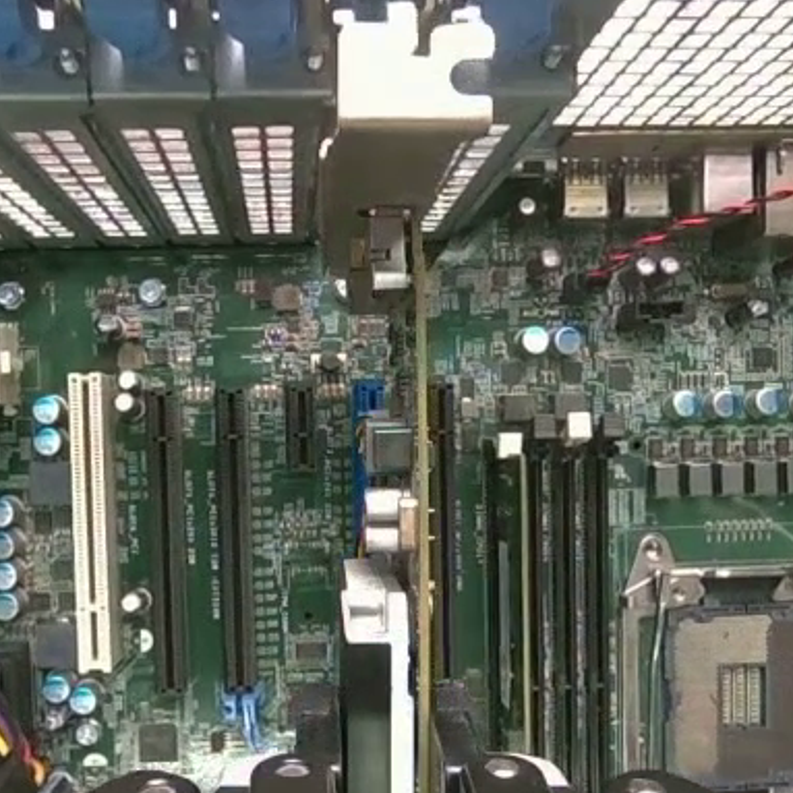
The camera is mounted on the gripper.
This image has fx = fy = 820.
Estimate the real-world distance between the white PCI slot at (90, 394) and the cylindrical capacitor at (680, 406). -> Approx. 6.8 in.
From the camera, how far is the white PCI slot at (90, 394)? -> Approx. 9.1 in.
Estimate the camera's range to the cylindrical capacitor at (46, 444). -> Approx. 9.3 in.
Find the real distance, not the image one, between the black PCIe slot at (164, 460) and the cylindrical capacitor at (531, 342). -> Approx. 4.5 in.
